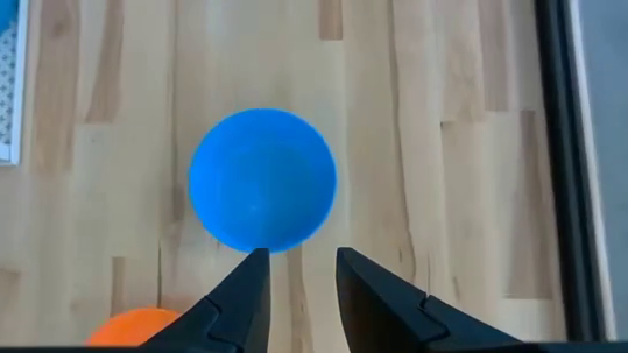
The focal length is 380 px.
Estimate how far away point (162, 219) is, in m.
0.355
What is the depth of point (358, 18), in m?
0.372
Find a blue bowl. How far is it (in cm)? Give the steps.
Position in the image: (262, 170)
Edges: (189, 180), (336, 180)
Size in pixels = 336 − 189 = 147 px
Physical size ≈ 12.4 cm
Depth = focal length × physical size / size in pixels = 380 × 12.4 / 147 = 32.1 cm
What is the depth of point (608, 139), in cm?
35.4
